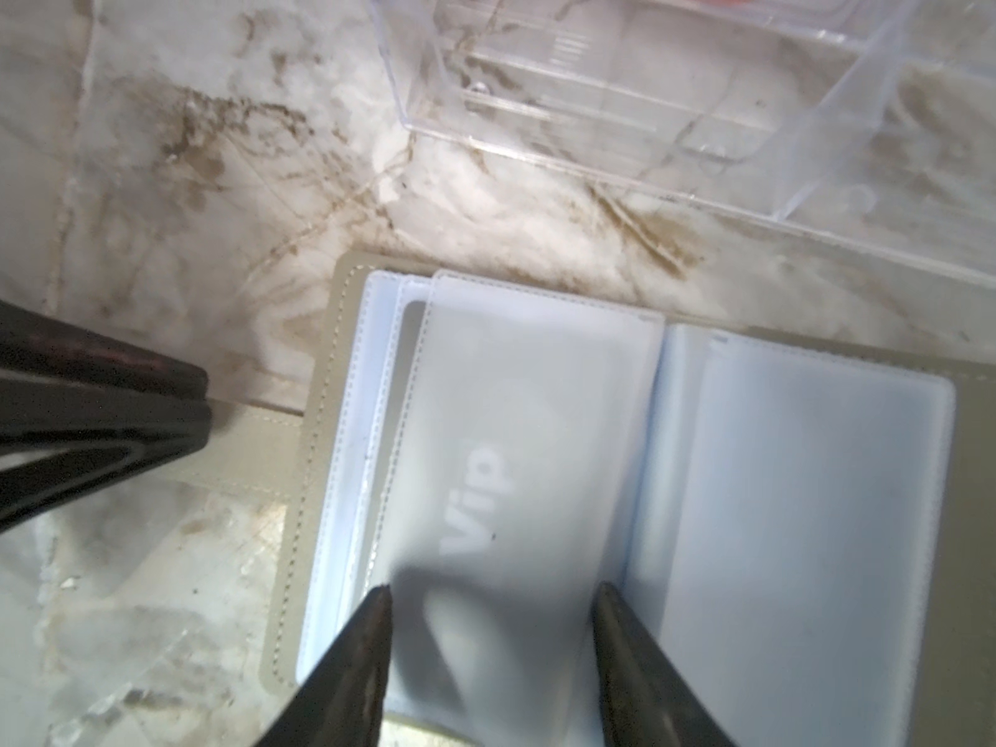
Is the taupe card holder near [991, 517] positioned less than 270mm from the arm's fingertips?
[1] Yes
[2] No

1

